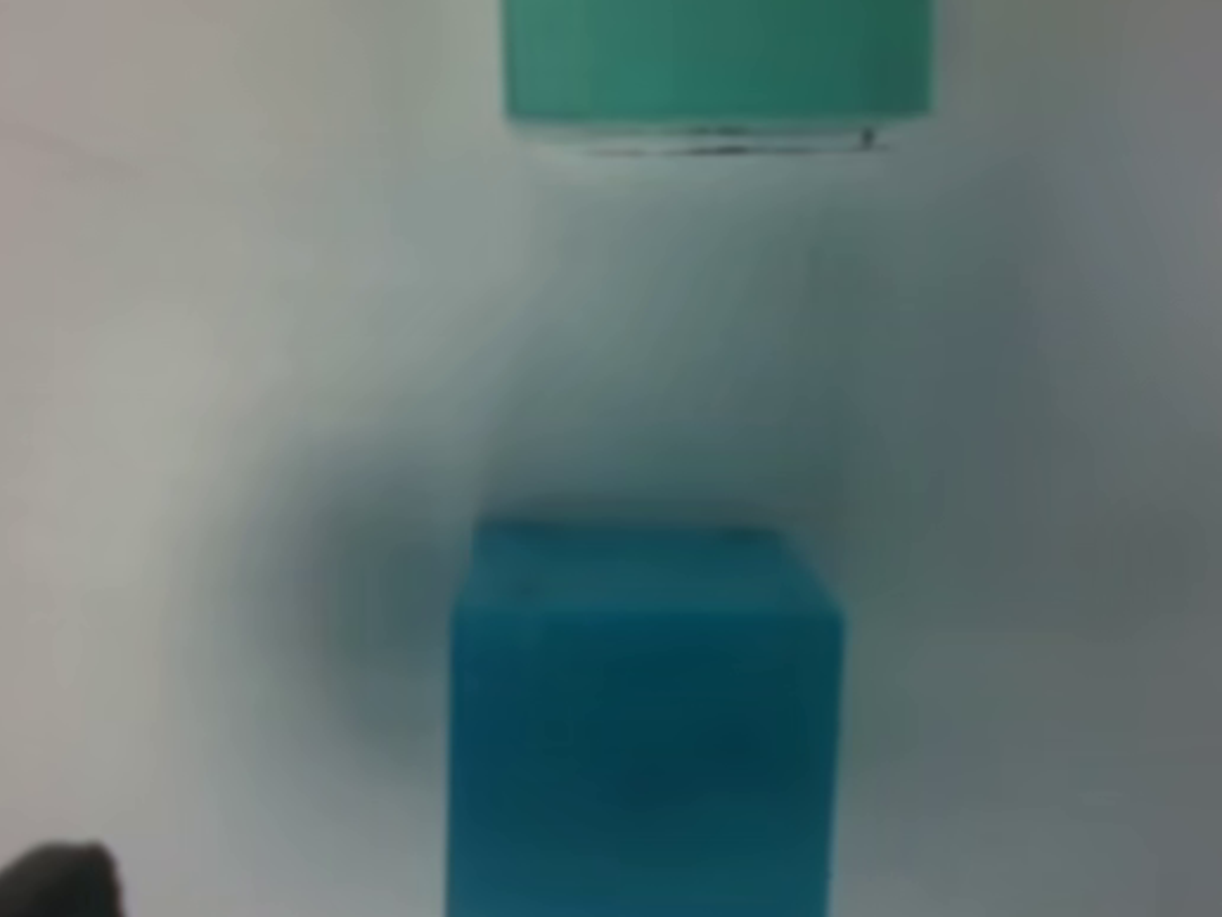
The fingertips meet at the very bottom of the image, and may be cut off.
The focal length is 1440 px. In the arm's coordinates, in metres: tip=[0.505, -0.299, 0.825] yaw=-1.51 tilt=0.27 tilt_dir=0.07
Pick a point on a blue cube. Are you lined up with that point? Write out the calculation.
Blue cube: at (640, 747)
Going straight down, the gripper lands at: (638, 807)
Gap right in the picture ≈ 0.000 m
Gap up in the picture ≈ 0.006 m
Picture right, in the arm's axes = (cos(yaw), sin(yaw)) = (cos(-1.51), sin(-1.51)) = (0.061, -0.998)
Picture up, in the arm's axes = (-sin(yaw), cos(yaw)) = (0.998, 0.061)
Move = gap right × picture right + gap up × picture up = 0.000 × (0.061, -0.998) + 0.006 × (0.998, 0.061) = (0.006, 0.000) m
Target = tip + move = (0.505, -0.299) + (0.006, 0.000) = (0.511, -0.299) m
Distance to move = √(0.006² + 0.000²) = 0.006 m
Lined up (within 0.02 m)? 0.006 < 0.02, so yes
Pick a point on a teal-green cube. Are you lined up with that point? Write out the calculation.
Teal-green cube: at (716, 41)
Going straight down, the gripper lands at: (638, 807)
Gap right in the picture ≈ 0.005 m
Gap up in the picture ≈ 0.073 m
Picture right, in the arm's axes = (cos(yaw), sin(yaw)) = (cos(-1.51), sin(-1.51)) = (0.061, -0.998)
Picture up, in the arm's axes = (-sin(yaw), cos(yaw)) = (0.998, 0.061)
Move = gap right × picture right + gap up × picture up = 0.005 × (0.061, -0.998) + 0.073 × (0.998, 0.061) = (0.073, -0.001) m
Target = tip + move = (0.505, -0.299) + (0.073, -0.001) = (0.578, -0.300) m
Distance to move = √(0.073² + (-0.001)²) = 0.073 m
Lined up (within 0.02 m)? 0.073 ≥ 0.02, so no
